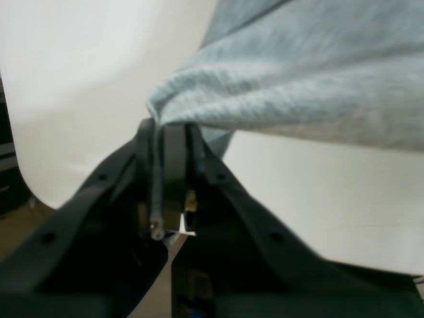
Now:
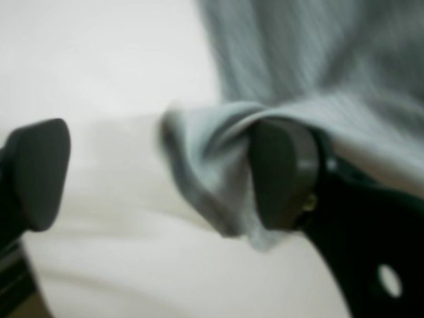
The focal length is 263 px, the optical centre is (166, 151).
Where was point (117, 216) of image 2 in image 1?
[122, 52]
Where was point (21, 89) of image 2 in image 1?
out of view
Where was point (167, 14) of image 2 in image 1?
out of view
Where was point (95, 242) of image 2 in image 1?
[89, 84]
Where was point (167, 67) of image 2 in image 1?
out of view
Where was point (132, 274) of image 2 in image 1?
[124, 127]
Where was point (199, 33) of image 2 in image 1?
out of view
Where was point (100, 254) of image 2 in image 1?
[92, 99]
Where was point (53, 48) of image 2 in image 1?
out of view
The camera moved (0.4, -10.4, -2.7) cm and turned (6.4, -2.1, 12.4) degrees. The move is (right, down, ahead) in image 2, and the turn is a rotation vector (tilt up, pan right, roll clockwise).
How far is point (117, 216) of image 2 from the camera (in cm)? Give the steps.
In image 1: (122, 52)
Lens distortion: small
With the camera's turn undone = (122, 52) rotated by (-6.4, 2.1, -12.4) degrees = (117, 95)
Disparity in y = 95 - 216 = -121 px
Pixels from centre = 95 - 151 = -56 px
Depth = (focal length * move down - pixels from centre * move ahead) / disparity = (263 * (-10.4) - (-56) * (-2.7)) / (-121) = (-2735.2 - 151.2) / (-121) = -2886.4 / (-121) = 23.9 cm
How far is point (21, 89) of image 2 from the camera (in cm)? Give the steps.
In image 1: out of view, so can't triangulate
Depth ~ 24.2 cm
